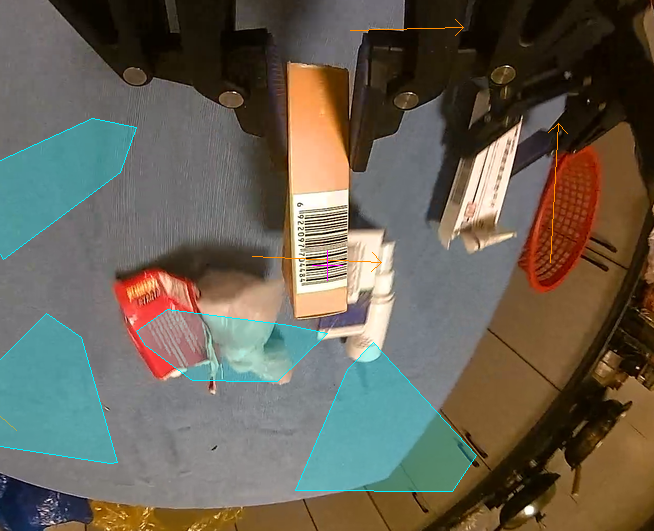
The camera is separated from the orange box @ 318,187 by 5 inches.
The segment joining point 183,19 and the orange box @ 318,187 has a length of 3 inches.
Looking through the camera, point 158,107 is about 6 inches away.
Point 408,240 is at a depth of 10 inches.
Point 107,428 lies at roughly 9 inches from the camera.
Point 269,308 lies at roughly 7 inches from the camera.
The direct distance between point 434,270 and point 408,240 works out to 2 inches.
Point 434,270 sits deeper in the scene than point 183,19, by 9 inches.
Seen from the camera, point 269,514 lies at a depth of 46 inches.
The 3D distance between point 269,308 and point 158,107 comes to 5 inches.
